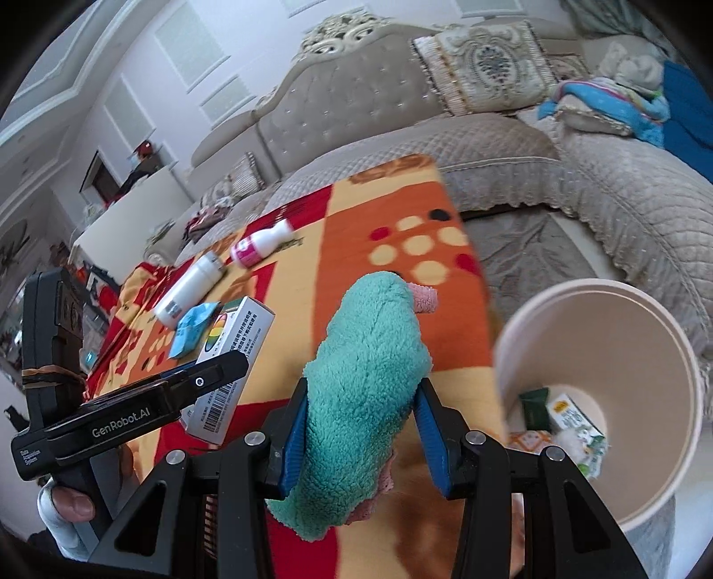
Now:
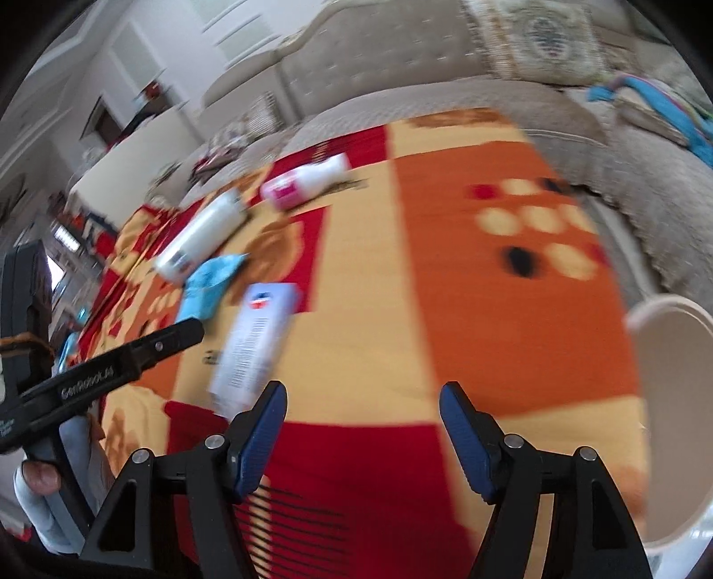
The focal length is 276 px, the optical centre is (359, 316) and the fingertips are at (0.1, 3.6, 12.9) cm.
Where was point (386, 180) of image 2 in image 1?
[319, 235]
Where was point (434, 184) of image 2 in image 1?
[348, 233]
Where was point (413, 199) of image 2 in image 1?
[330, 248]
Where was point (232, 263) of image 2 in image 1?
[210, 308]
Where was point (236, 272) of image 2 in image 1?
[212, 315]
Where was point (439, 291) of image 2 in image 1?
[331, 313]
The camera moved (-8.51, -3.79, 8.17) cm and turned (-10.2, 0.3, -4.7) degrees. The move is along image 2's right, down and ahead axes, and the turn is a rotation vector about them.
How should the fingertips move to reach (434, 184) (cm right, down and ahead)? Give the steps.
Match in image 1: (348, 233)
Lens distortion: too large to triangulate
Depth ≈ 26.3 cm
Right of the camera ≈ 8.0 cm
Down from the camera ≈ -14.2 cm
Offset = (right, down, depth) - fingertips = (8.0, -14.2, 26.3) - (0.1, 3.6, 12.9) = (7.9, -17.8, 13.4) cm
Would closing now pinch that exact spot? no
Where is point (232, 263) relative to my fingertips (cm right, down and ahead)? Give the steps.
Match in image 1: (210, 308)
Lens distortion: too large to triangulate
Depth ≈ 29.8 cm
Right of the camera ≈ -15.0 cm
Down from the camera ≈ -6.2 cm
Offset = (right, down, depth) - fingertips = (-15.0, -6.2, 29.8) - (0.1, 3.6, 12.9) = (-15.1, -9.8, 16.9) cm
Would closing now pinch that exact spot? no
